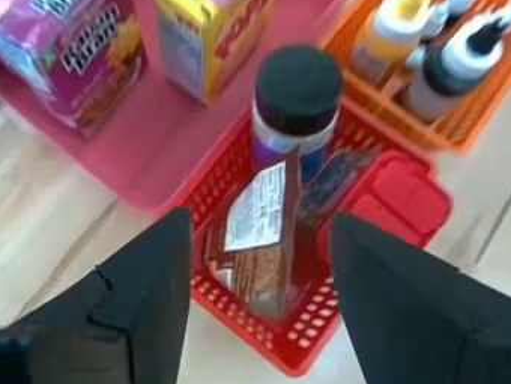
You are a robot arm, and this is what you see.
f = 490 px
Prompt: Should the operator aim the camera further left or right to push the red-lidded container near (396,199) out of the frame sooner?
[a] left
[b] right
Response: a

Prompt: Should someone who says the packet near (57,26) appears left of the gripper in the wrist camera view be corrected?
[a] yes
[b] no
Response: b

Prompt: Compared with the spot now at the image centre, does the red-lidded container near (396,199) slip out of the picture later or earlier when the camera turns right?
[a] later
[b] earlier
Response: a

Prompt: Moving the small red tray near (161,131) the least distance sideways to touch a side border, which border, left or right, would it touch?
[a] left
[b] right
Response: a

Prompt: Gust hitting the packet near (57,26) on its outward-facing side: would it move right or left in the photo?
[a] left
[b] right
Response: b

